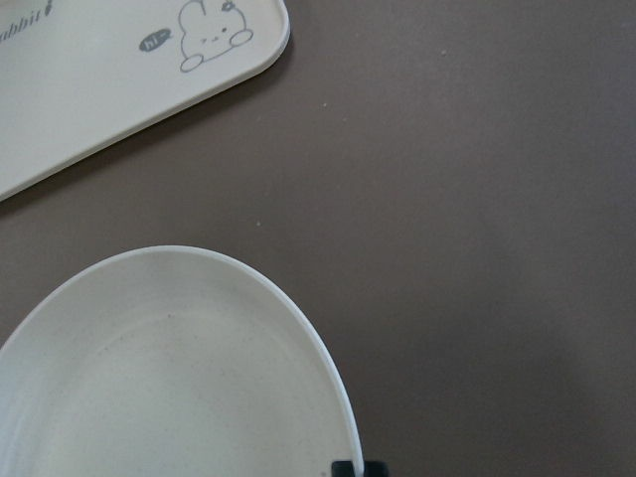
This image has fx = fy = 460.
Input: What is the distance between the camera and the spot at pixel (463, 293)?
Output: About 24.2 cm
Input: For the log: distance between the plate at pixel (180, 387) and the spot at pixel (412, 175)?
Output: About 16.8 cm
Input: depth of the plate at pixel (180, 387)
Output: About 21.0 cm
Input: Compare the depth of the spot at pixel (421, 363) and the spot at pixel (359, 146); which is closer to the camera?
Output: The spot at pixel (421, 363)
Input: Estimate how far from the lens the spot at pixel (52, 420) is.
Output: About 21.9 cm
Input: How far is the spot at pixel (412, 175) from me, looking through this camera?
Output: About 26.7 cm
